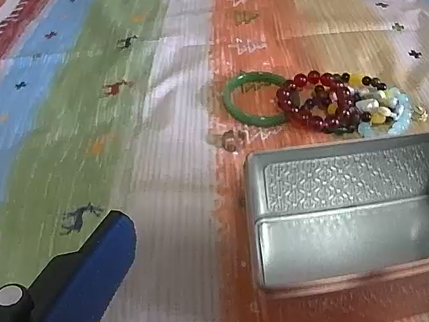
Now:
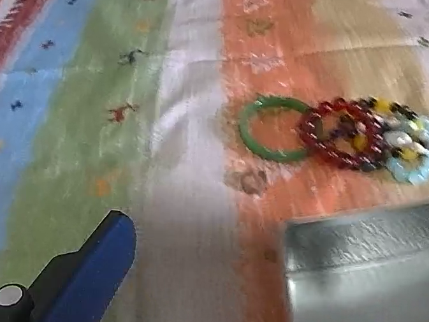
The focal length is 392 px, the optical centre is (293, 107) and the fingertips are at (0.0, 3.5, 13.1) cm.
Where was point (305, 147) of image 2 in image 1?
[282, 113]
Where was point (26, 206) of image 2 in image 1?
[27, 165]
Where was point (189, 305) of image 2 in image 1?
[168, 244]
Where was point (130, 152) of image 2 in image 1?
[124, 119]
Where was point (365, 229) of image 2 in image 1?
[330, 170]
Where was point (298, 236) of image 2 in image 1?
[268, 175]
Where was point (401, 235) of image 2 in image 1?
[366, 180]
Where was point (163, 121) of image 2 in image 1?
[154, 93]
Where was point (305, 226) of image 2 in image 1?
[272, 164]
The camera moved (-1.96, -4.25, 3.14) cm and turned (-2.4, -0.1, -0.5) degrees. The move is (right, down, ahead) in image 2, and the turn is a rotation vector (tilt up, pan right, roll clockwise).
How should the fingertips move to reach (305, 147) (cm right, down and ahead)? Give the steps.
In image 1: (282, 113)
Lens distortion: small
Without the rotation = (282, 113) rotated by (2.4, 0.1, 0.5) degrees = (283, 96)
Shift in y = 96 - 147 = -51 px
Pixels from centre = 96 - 107 = -11 px
Depth = (focal length × move down - pixels from centre × move ahead) / shift = (392 × (-4.25) - (-11) × 3.14) / (-51) = (-1666 - (-34.54)) / (-51) = -1631.46 / (-51) = 32.0 cm
Right of the camera = (x - centre x) × depth / focal length = (305 - 293) × 32.0 / 392 = 1.0 cm
Down from the camera = (y - centre y) × depth / focal length = (147 - 107) × 32.0 / 392 = 3.3 cm
Offset = (right, down, depth) - fingertips = (1.0, 3.3, 32.0) - (0.0, 3.5, 13.1) = (1.0, -0.2, 18.9) cm
If I closed now, would that point be between the fingertips? no
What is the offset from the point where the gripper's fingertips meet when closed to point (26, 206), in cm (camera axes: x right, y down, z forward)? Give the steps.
In image 1: (27, 165)
Lens distortion: too large to triangulate
Estimated depth ≈ 25.7 cm
Right of the camera ≈ -21.6 cm
Down from the camera ≈ 8.0 cm
Offset = (right, down, depth) - fingertips = (-21.6, 8.0, 25.7) - (0.0, 3.5, 13.1) = (-21.6, 4.5, 12.6) cm
If I closed now, would that point be between the fingertips? no
